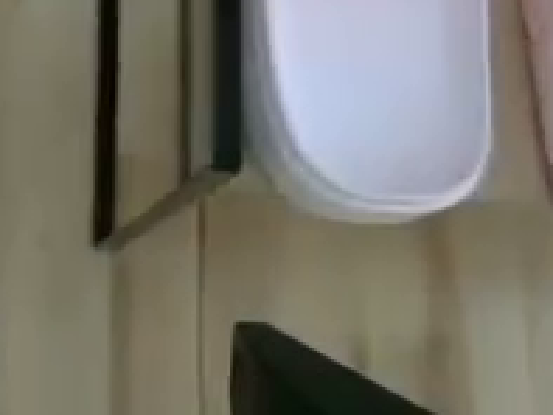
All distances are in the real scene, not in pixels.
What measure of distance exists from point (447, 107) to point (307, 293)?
18.4 centimetres

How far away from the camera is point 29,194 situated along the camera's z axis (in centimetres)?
43.6

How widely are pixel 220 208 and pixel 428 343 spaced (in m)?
0.126

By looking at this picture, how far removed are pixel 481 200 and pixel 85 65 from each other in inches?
8.32

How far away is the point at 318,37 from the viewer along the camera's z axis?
0.305 m

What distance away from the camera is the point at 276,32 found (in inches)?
11.78

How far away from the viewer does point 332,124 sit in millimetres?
300

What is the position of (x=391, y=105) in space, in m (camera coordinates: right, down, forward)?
(0.034, -0.033, 0.309)

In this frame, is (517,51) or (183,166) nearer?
(183,166)

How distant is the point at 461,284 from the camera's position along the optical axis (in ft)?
1.671

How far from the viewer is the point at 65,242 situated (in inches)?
17.25

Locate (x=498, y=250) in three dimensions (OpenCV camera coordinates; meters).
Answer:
(0.111, 0.023, 0.520)

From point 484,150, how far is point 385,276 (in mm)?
188

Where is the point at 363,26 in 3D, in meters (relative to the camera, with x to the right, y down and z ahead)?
(0.026, -0.059, 0.312)

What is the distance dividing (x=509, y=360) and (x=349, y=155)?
0.819 feet

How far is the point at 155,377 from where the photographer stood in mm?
442

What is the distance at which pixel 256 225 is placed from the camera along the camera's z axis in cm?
47.5

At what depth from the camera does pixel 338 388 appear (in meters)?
0.088

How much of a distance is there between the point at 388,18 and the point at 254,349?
23.4cm
